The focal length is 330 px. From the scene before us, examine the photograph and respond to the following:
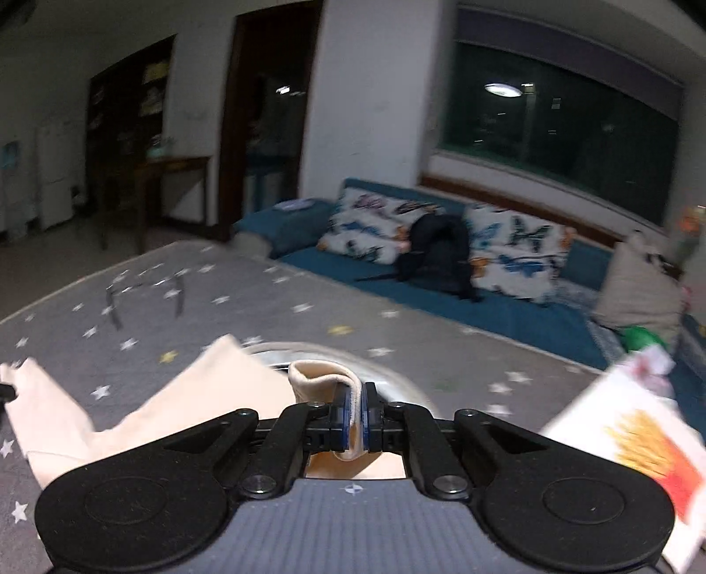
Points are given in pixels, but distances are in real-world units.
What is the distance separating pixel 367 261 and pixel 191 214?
2.004 m

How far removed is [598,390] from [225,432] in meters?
0.484

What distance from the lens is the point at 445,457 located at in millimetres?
66

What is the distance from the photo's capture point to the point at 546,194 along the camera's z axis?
1983mm

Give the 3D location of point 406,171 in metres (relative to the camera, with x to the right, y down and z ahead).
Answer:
(0.317, -0.860, 1.896)

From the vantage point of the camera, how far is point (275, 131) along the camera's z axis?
3.616 meters

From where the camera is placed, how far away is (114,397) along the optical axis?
0.293 meters

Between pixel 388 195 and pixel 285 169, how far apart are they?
82.54 inches

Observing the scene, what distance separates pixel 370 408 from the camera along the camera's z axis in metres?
0.105

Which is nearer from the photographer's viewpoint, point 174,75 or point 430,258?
point 430,258

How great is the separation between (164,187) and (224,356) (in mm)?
3167

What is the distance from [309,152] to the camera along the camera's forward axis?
6.777 ft

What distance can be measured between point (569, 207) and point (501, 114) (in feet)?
2.906

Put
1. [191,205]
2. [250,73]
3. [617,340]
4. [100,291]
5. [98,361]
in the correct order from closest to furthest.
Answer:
[98,361], [100,291], [617,340], [250,73], [191,205]

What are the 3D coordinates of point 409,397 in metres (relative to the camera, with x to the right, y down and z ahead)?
(0.064, 0.104, 0.378)

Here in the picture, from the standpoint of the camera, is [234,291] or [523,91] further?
[523,91]

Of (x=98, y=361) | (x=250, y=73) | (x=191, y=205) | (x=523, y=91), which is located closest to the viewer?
(x=98, y=361)

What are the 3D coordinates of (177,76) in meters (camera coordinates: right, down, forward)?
(-1.681, -2.211, 2.169)

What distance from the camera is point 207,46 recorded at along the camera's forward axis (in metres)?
1.941

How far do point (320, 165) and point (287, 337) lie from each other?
1.921 m

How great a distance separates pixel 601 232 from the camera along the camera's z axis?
1.718m

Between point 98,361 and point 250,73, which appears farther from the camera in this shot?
point 250,73

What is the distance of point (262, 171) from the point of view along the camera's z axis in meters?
3.152
